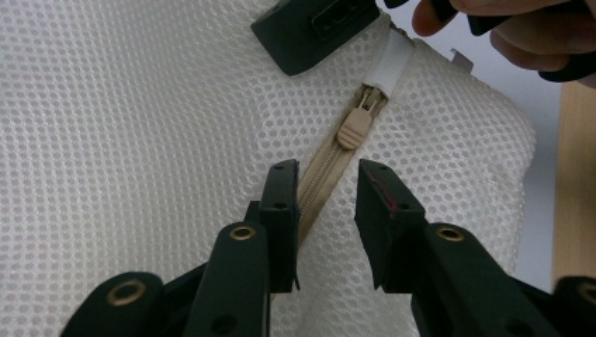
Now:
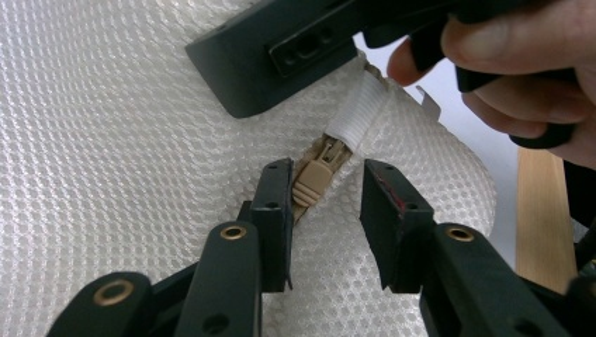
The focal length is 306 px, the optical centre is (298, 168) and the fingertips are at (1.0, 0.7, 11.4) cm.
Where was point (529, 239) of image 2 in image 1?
[573, 188]
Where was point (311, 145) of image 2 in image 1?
[353, 94]
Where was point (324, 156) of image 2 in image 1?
[363, 104]
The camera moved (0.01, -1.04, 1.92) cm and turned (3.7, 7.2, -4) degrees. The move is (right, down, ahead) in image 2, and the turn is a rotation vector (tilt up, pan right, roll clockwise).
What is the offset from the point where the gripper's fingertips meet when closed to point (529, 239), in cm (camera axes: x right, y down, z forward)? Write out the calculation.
In image 1: (573, 188)
Lens distortion: small
With the camera's turn undone = (573, 188) rotated by (-3.7, -7.2, 4) degrees = (510, 221)
Parallax in x = 510 - 529 = -19 px
Pixels from centre = 510 - 298 = 212 px
Depth = (focal length * move right - pixels from centre * move ahead) / parallax = (306 * 0.01 - 212 * 1.92) / (-19) = (3.06 - 407.04) / (-19) = -403.98 / (-19) = 21.3 cm
Right of the camera ~ 16.3 cm
Down from the camera ~ 5.0 cm
Offset = (right, down, depth) - fingertips = (16.3, 5.0, 21.3) - (1.0, 0.7, 11.4) = (15.3, 4.3, 9.9) cm
Would the fingertips close on that exact spot? no
